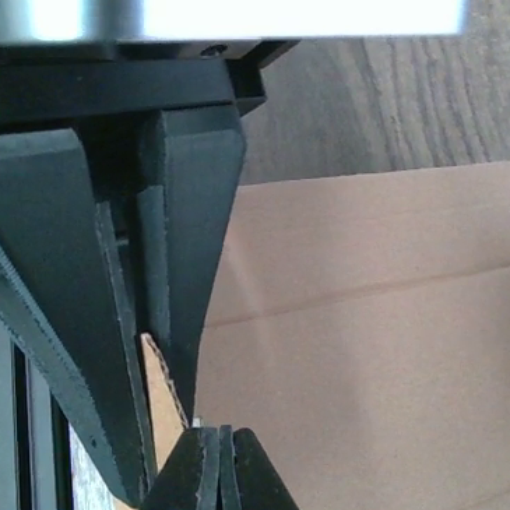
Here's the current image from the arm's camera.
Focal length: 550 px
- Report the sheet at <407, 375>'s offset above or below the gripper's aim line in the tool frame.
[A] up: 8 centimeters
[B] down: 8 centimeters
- [B]
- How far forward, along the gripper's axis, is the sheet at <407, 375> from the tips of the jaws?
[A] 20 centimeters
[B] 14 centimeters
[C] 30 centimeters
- [B]
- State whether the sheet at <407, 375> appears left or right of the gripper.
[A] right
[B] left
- [A]
